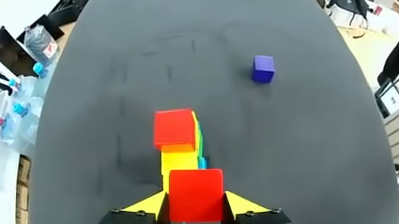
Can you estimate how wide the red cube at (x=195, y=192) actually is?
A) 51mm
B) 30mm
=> B
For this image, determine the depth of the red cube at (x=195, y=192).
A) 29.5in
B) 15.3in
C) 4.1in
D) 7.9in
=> C
